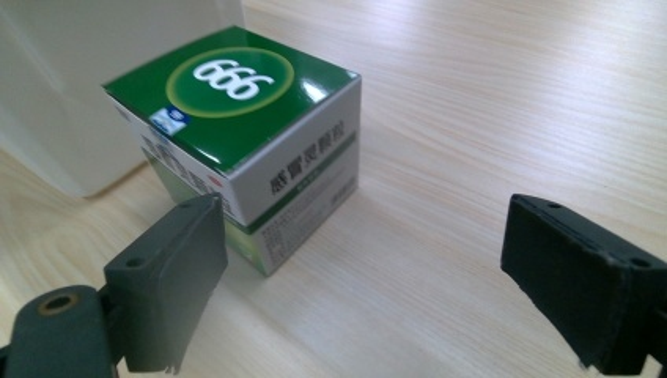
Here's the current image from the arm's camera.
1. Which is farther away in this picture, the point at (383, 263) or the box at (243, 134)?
the point at (383, 263)
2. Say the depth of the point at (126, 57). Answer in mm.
approx. 181 millimetres
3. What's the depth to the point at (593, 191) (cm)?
approx. 20.0 centimetres
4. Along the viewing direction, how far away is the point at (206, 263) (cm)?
approx. 8.4 centimetres
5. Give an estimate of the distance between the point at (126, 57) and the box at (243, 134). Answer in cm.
approx. 10.8 centimetres
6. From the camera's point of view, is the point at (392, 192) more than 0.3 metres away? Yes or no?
no
